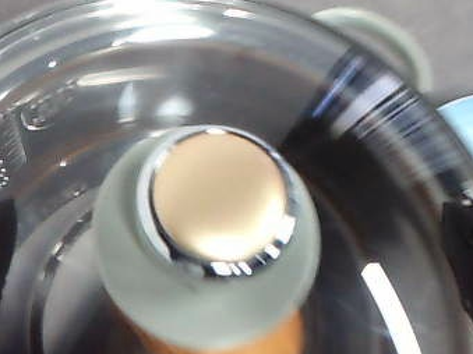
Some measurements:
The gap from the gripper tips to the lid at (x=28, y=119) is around 15.9 centimeters.
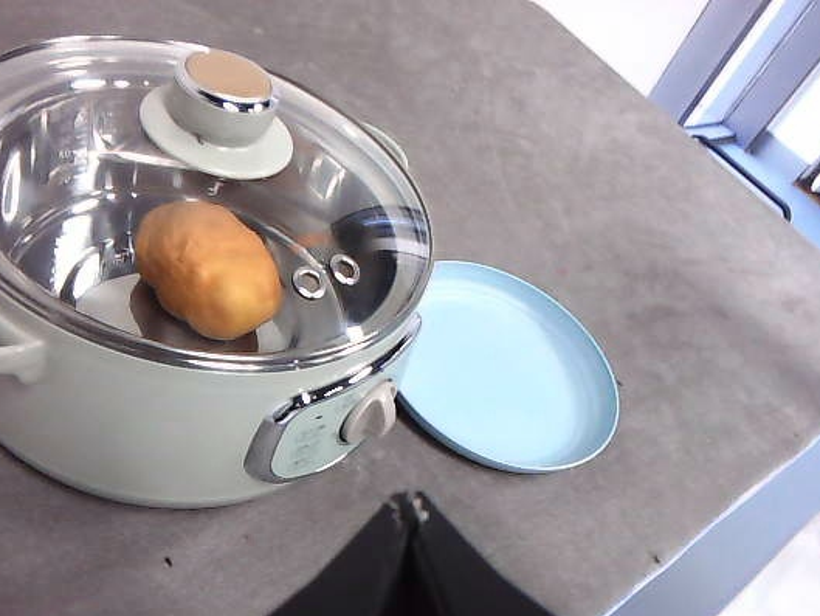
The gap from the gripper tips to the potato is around 26.4 centimeters.
